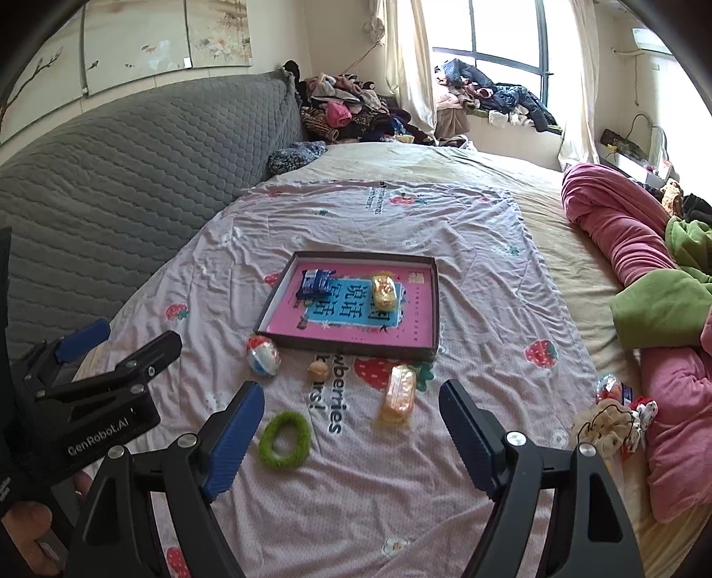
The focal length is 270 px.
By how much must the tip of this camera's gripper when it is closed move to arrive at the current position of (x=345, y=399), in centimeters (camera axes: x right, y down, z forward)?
(-1.2, 8.9, 24.5)

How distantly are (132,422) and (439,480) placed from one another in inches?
12.51

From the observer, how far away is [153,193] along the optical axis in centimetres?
62.8

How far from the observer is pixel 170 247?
2.381ft

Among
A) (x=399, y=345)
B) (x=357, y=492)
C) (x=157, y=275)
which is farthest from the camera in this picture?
(x=157, y=275)

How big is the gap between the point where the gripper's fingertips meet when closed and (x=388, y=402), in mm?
223

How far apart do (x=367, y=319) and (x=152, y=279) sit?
63.2 cm

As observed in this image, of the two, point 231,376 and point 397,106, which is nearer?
point 231,376

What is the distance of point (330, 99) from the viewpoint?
4.864ft

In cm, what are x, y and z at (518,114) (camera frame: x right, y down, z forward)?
(159.7, -191.0, 176.8)

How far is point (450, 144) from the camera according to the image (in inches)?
74.47

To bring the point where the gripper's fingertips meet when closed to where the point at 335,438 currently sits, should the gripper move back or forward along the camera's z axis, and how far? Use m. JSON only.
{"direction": "forward", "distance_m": 0.197}

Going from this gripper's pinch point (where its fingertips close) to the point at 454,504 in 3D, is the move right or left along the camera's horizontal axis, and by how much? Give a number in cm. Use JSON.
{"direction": "right", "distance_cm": 11.9}

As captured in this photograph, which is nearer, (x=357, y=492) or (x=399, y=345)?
(x=357, y=492)

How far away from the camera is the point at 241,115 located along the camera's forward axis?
0.958m

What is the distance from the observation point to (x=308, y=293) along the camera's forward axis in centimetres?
51.9

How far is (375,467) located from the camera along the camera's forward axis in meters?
0.293

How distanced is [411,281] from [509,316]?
206 mm

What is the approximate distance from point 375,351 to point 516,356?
0.236m

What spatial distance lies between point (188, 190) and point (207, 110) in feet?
1.282

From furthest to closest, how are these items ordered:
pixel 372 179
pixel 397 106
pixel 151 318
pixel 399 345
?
pixel 397 106
pixel 372 179
pixel 151 318
pixel 399 345

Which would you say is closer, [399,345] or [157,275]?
[399,345]

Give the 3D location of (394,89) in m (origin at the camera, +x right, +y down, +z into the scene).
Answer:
(0.364, -1.974, 1.822)

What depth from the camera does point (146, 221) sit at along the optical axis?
2.040 feet

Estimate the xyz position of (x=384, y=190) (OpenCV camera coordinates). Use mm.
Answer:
(102, -401, 847)

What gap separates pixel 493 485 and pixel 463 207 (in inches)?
32.12

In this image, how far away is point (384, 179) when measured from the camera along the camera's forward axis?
3.146ft
